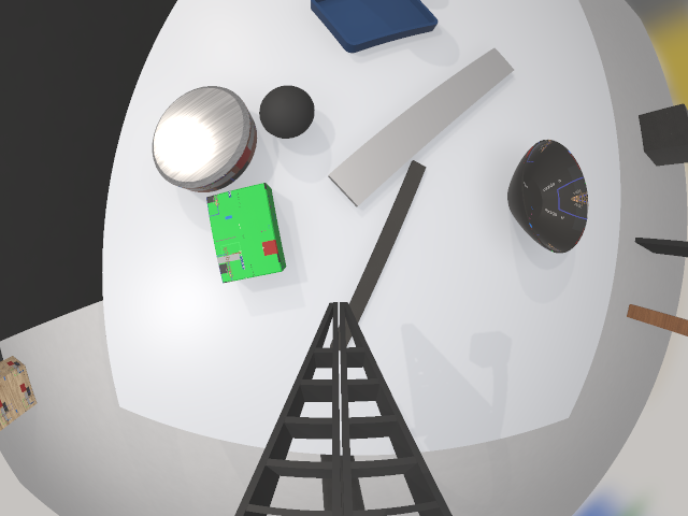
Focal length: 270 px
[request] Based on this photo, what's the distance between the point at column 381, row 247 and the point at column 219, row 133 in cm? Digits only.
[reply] 15.4
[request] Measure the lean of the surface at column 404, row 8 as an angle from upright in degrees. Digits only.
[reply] 90
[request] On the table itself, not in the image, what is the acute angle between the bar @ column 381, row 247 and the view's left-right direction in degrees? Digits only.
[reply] 66
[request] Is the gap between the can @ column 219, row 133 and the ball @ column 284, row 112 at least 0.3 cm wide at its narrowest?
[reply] yep
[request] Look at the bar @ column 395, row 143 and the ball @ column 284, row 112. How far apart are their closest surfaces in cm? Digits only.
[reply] 3.8
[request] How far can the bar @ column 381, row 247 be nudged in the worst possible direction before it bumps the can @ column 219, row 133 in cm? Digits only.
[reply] 12.2
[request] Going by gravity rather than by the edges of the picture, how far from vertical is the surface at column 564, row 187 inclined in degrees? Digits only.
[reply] 28
